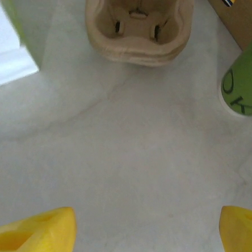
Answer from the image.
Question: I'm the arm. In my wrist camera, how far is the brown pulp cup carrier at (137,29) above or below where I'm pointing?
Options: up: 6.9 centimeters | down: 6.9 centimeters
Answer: up: 6.9 centimeters

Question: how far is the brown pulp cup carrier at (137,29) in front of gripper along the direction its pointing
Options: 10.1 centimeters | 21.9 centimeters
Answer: 21.9 centimeters

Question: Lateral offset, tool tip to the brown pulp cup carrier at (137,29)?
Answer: Left: 0.9 centimeters

